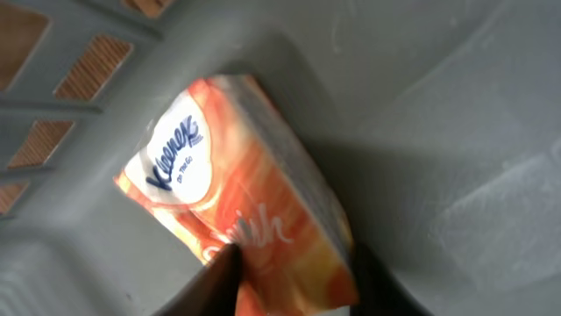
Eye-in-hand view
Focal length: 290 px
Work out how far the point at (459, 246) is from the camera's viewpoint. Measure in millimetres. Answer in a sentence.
In this image, the depth of the point at (459, 246) is roughly 94 mm.
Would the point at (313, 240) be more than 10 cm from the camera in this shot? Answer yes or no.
No
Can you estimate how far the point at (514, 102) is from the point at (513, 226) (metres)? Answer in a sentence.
The estimated distance from the point at (514, 102) to the point at (513, 226) is 0.038 m.
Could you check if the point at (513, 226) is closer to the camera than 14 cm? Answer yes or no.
Yes
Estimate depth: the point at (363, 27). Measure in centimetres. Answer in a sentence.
The camera is separated from the point at (363, 27) by 9.3 cm.
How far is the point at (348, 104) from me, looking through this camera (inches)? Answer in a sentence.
From the viewpoint of this photo, the point at (348, 104) is 3.8 in away.
